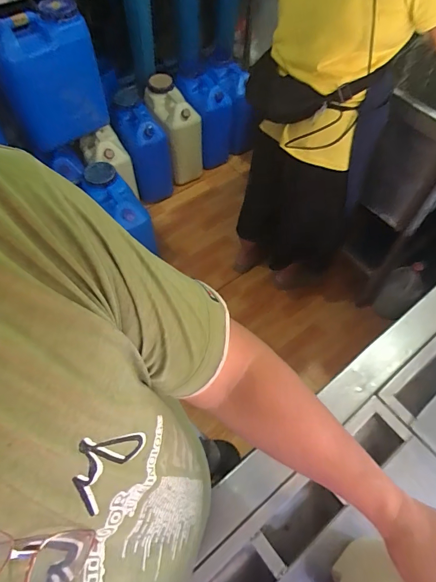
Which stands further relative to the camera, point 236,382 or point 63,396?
point 236,382

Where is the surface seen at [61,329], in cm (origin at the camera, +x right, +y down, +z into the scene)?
(-8.6, 2.1, 20.8)

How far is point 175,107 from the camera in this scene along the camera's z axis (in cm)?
165.6

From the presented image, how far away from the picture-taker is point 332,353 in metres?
1.492

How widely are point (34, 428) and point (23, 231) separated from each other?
0.348 feet

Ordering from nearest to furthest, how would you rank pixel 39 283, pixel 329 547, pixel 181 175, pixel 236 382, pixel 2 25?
pixel 39 283
pixel 236 382
pixel 329 547
pixel 2 25
pixel 181 175

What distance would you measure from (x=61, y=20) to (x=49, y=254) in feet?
4.373

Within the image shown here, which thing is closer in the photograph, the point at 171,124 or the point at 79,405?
the point at 79,405

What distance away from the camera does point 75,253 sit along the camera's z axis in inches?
8.55

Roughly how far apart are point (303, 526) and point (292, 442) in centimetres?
48.8

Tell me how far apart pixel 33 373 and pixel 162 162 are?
1594 mm

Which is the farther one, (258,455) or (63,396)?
(258,455)

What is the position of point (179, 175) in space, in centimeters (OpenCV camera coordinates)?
(-19.7, -59.5, 190.9)

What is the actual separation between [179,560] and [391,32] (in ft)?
3.257

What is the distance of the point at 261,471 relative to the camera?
2.376 feet

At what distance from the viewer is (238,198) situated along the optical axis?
1.909 metres

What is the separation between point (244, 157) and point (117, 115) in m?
0.736

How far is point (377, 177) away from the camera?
117.1 cm

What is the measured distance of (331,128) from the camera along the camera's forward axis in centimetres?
89.1

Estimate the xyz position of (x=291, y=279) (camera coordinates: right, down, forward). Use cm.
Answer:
(32.1, -5.2, 160.0)

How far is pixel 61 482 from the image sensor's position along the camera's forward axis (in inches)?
8.78

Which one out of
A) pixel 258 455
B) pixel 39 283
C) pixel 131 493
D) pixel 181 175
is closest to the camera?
pixel 39 283

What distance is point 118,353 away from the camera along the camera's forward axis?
240 mm
